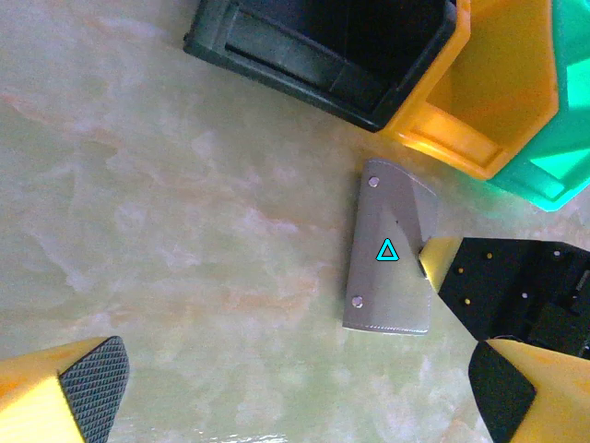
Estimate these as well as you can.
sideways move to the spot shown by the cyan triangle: 5.5 centimetres right
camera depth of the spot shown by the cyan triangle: 22.8 centimetres
